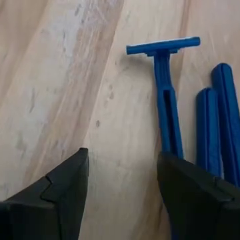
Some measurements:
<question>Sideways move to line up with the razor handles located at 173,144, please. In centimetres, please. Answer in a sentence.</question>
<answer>Centering the tool tip on the razor handles located at 173,144 calls for a sideways translation of 2.6 centimetres right.</answer>
